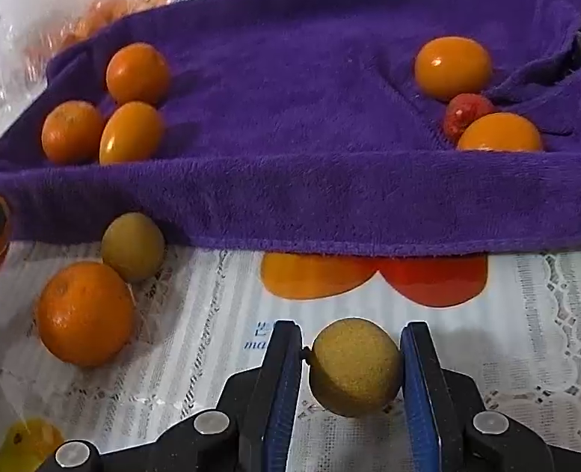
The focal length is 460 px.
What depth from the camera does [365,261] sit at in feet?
0.532

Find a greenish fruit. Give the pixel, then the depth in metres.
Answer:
(133, 246), 0.173 metres

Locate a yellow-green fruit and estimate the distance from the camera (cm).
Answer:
(355, 368), 10.5 cm

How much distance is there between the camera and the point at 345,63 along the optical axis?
0.248m

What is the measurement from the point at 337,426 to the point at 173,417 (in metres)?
0.055

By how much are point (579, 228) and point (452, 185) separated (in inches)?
1.79

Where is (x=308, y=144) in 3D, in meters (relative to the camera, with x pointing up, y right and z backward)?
(0.042, 0.008, -0.209)

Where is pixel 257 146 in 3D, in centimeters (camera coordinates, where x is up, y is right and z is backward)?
(4.2, -1.6, -21.8)

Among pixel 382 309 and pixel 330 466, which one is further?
pixel 382 309

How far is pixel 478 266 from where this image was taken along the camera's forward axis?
0.147 m

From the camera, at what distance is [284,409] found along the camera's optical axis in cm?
9.2

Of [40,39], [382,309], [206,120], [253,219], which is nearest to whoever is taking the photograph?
[382,309]

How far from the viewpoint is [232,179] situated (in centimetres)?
16.0

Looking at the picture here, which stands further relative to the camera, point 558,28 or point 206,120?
point 206,120

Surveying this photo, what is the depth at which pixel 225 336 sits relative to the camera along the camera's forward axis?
0.519ft

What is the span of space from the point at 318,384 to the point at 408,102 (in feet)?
0.468

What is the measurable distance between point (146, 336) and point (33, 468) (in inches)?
2.80

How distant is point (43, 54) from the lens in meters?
0.379

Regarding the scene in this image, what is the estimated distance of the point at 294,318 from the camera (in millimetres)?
156
